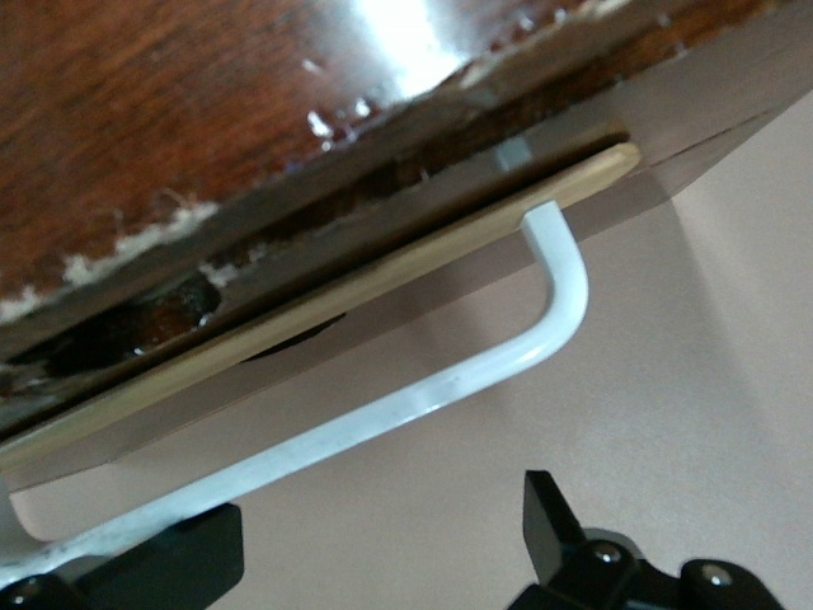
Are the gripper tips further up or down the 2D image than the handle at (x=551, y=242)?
down
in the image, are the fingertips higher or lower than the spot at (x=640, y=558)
higher
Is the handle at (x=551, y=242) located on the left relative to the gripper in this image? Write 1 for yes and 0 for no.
0
